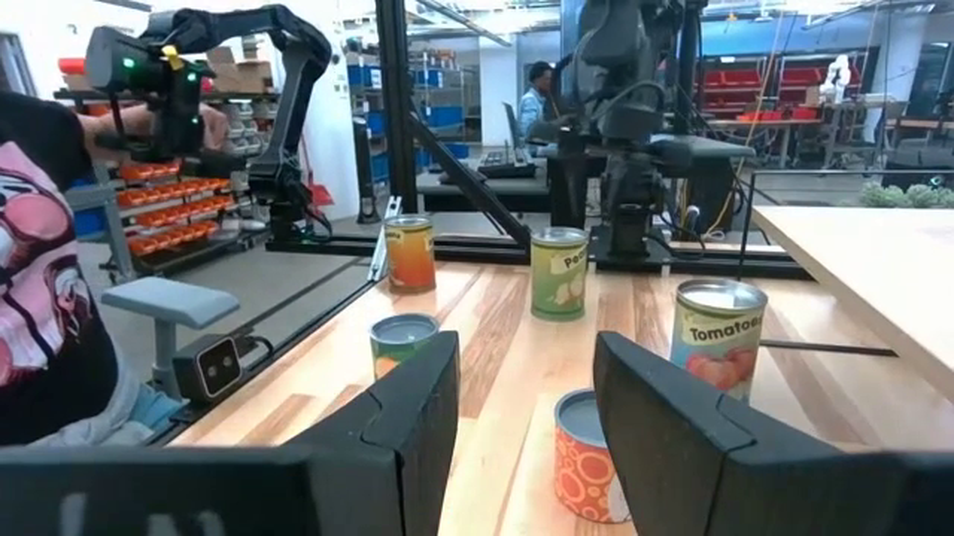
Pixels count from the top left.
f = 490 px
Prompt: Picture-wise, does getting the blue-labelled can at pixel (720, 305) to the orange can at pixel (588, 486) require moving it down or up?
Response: Down.

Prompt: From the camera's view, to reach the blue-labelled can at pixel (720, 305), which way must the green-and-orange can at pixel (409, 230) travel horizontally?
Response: Right.

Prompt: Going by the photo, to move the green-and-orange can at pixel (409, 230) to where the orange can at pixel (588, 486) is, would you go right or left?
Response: Right.

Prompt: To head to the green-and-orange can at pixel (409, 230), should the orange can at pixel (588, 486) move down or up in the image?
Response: Up.

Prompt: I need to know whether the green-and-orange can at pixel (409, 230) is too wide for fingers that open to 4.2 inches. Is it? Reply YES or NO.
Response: NO.

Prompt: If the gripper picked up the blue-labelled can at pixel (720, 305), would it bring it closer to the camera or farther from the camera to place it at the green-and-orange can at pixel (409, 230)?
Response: Farther.

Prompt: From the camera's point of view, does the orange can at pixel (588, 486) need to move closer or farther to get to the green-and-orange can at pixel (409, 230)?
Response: Farther.

